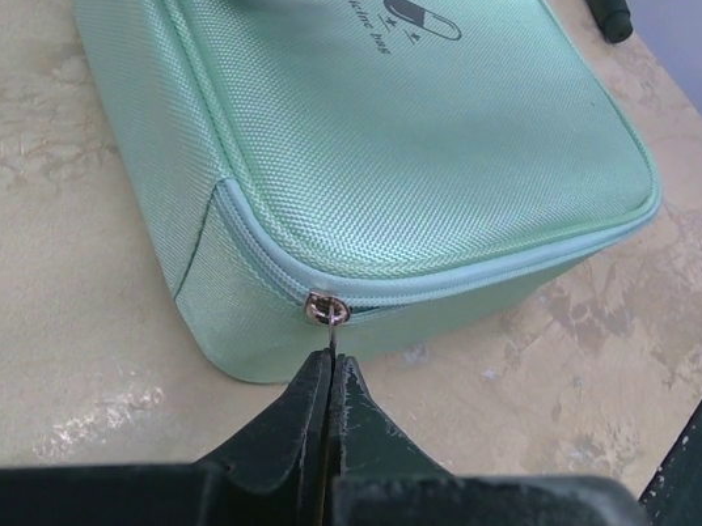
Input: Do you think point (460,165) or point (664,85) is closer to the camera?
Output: point (460,165)
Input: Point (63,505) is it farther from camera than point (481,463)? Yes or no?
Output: no
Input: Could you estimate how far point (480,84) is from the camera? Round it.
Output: 21 centimetres
